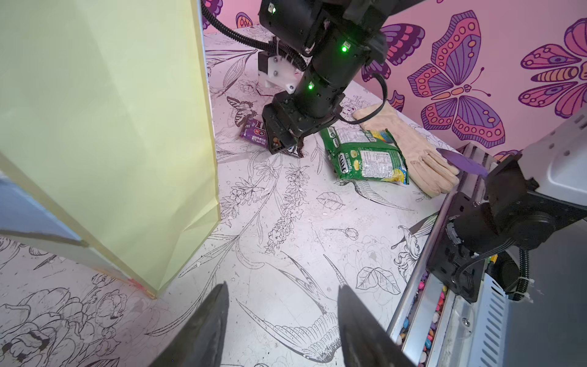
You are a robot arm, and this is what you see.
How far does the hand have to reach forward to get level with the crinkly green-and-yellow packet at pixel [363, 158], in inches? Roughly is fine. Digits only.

11

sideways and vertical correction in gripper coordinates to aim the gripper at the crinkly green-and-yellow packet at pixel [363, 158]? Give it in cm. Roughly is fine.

15 to the right / 5 down

